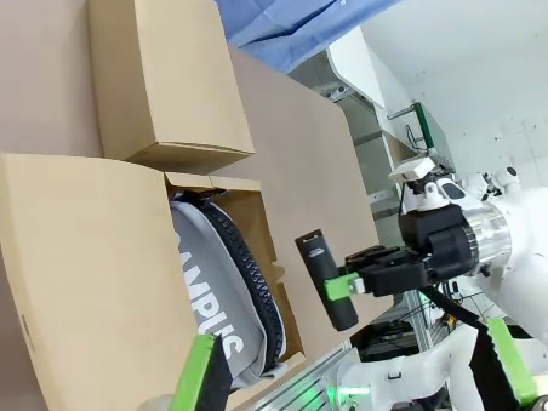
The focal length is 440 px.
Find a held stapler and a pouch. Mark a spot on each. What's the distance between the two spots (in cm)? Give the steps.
Held stapler: at (319, 258), depth ≈ 47.2 cm
Pouch: at (203, 280), depth ≈ 43.3 cm
Gap in the image plane ≈ 11.9 cm
Depth gap = 47.2 - 43.3 = 3.9 cm
Distance = sqrt(gap in the image plane^2 + depth gap^2) = sqrt(11.9^2 + 3.9^2) = 12.5 cm
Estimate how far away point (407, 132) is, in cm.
235.7
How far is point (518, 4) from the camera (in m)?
2.691
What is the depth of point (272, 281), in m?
0.575
